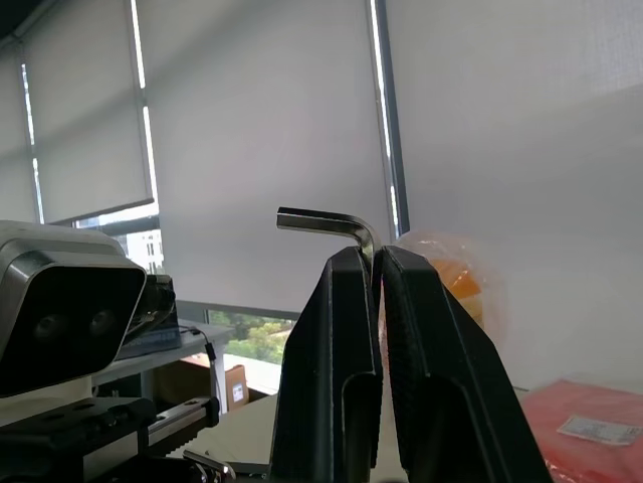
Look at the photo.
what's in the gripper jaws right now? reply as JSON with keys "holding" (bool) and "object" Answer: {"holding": true, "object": "L-shaped metal hex key"}
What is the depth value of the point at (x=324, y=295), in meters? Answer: around 0.075 m
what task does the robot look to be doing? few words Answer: Picking up or handling a hex key
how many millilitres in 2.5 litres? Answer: 2500 mL
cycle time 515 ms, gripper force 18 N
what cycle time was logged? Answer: The logged cycle time is 515 ms.
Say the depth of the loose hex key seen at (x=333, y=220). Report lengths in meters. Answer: around 0.103 m
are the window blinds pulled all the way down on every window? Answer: No, there are gaps at the bottom
